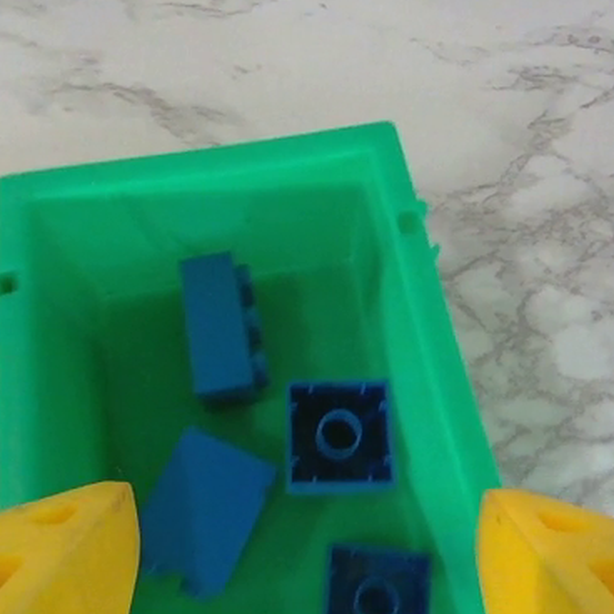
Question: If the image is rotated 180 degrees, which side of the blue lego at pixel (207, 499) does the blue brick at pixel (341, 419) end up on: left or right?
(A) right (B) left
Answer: (B)

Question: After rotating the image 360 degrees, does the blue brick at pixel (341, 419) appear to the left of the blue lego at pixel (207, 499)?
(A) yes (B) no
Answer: (B)

